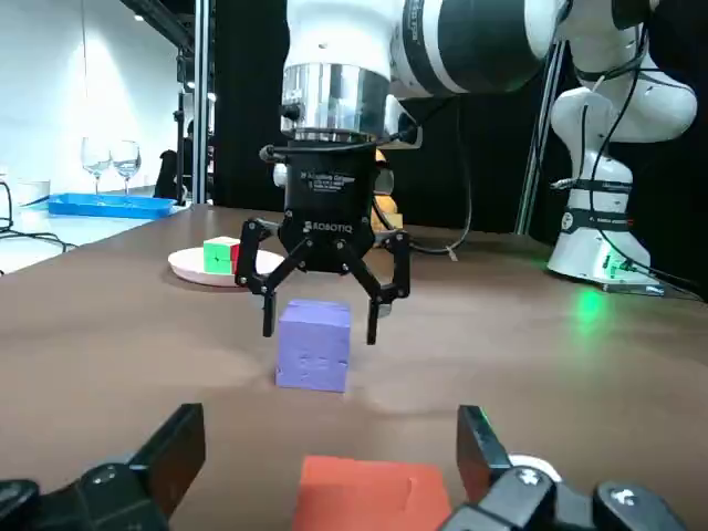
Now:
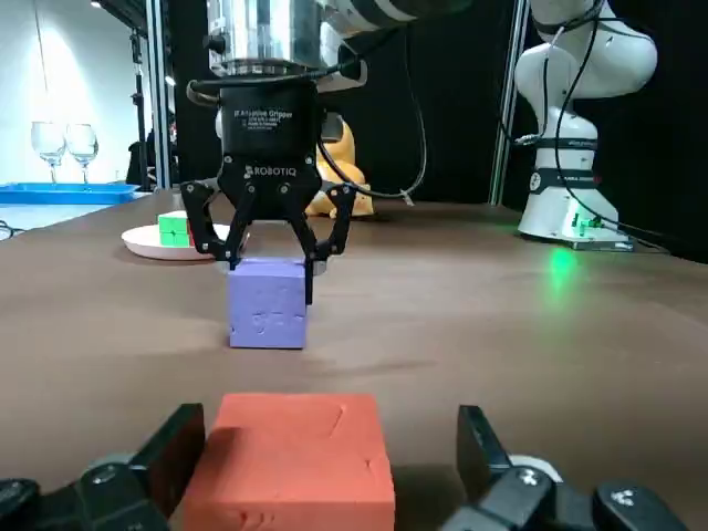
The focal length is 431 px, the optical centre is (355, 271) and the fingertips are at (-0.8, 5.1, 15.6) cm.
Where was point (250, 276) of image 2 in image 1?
[298, 322]
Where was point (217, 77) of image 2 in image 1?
[287, 141]
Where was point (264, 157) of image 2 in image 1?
[324, 215]
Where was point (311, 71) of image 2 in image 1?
[374, 140]
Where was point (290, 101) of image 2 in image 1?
[353, 166]
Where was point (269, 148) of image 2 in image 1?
[333, 206]
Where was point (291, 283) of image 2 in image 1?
[337, 332]
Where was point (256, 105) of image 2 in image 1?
[322, 169]
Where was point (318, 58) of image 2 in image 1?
[381, 128]
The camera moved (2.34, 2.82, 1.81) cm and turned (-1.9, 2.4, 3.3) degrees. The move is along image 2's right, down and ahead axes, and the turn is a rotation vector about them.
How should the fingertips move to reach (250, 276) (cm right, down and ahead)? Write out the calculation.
Match in image 1: (298, 322)
Lens distortion: small
Corrected for the turn = (298, 322) rotated by (1.9, -2.4, -3.3) degrees = (282, 312)
Disparity in y = 312 − 276 = 36 px
Pixels from centre = 312 − 271 = 41 px
Depth = (focal length × move down − pixels from centre × move ahead) / disparity = (431 × 2.82 − 41 × 1.81) / 36 = (1215.42 − 74.21) / 36 = 1141.21 / 36 = 31.7 cm
Right of the camera = (x − centre x) × depth / focal length = (250 − 355) × 31.7 / 431 = -7.7 cm
Down from the camera = (y − centre y) × depth / focal length = (276 − 271) × 31.7 / 431 = 0.4 cm
From the fingertips = (right, down, depth) − fingertips = (-7.7, 0.4, 31.7) − (-0.8, 5.1, 15.6) = (-6.9, -4.7, 16.1) cm
Between the fingers? no
